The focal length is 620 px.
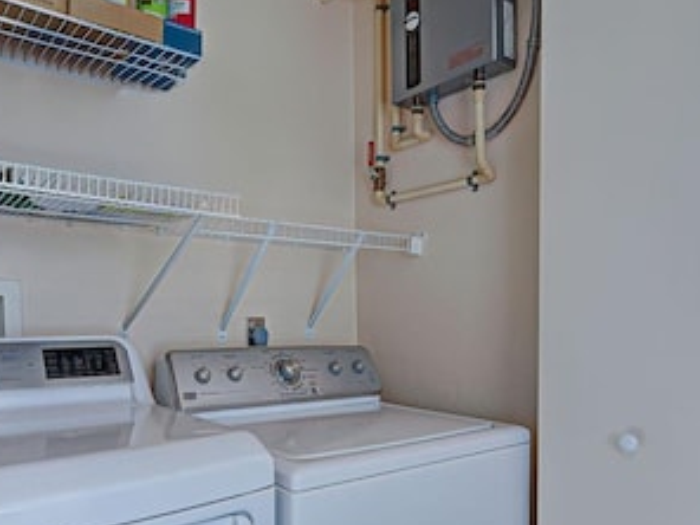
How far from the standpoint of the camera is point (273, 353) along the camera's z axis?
1.77 m

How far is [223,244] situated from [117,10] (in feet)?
2.39

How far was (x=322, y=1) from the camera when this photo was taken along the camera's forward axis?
2295 mm

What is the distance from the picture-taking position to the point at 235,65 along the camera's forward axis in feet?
6.65

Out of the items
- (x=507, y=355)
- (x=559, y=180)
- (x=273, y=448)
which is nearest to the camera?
(x=273, y=448)

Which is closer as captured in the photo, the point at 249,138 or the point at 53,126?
the point at 53,126

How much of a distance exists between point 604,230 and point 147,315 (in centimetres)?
121

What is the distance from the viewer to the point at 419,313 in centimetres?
206

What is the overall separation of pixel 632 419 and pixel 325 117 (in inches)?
56.7

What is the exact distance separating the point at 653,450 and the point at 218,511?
2.98 feet

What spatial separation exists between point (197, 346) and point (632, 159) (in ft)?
4.09

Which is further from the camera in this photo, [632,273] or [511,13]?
[511,13]

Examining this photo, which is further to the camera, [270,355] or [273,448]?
[270,355]

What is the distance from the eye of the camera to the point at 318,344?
2.15 metres

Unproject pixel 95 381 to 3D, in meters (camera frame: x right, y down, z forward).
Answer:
(-0.61, 0.29, 1.40)

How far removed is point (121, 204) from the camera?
1359 mm

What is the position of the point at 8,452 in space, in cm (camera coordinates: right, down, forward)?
(-56, 31, 93)

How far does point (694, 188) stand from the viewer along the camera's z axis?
1.29 m

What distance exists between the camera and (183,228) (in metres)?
1.75

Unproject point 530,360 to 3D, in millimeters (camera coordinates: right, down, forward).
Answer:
(493, 285, 1733)

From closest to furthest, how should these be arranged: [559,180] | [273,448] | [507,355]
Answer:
[273,448] → [559,180] → [507,355]

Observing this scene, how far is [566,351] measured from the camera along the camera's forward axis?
1464 mm

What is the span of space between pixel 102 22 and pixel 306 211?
3.07ft
